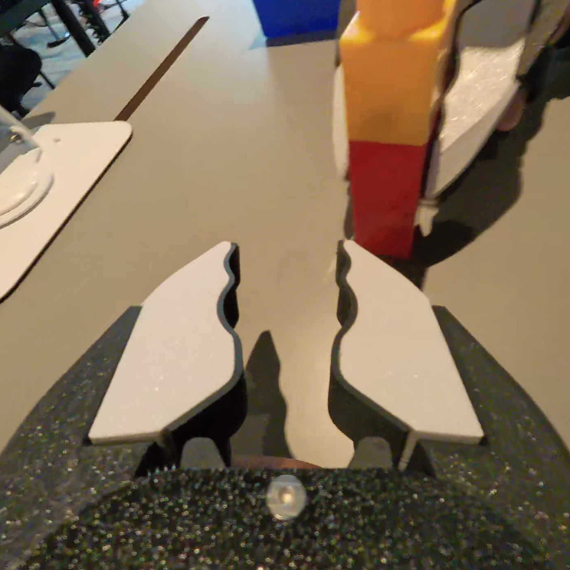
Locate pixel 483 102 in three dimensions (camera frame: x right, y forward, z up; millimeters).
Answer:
(84, 135, 77)

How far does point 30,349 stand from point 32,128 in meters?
0.310

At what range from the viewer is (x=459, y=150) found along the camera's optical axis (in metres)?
0.140

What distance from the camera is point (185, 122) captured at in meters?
0.325

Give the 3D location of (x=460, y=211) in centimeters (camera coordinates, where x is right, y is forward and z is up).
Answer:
(10.7, 19.7, 4.5)

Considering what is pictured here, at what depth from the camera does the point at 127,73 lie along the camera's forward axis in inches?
16.56

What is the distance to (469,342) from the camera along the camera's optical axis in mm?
83

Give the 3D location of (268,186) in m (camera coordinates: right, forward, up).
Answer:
(-0.013, 0.248, 0.075)

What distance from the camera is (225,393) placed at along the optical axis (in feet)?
0.231

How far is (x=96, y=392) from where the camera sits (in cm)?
7.1

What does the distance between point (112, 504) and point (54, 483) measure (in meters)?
0.014

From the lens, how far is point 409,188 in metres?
0.146

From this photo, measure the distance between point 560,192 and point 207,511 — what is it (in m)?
0.237

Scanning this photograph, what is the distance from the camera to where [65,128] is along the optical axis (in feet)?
1.202

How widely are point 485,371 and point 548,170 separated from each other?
0.190 meters

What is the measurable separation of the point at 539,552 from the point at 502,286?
0.147 m

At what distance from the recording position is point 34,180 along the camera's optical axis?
310 millimetres
